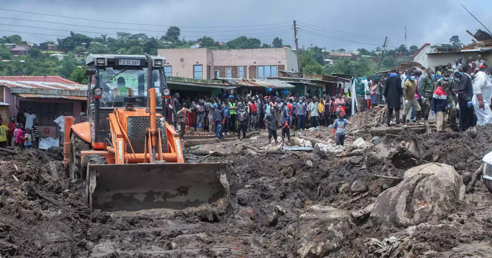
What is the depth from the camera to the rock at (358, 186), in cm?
1127.3
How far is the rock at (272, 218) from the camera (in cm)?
1008.6
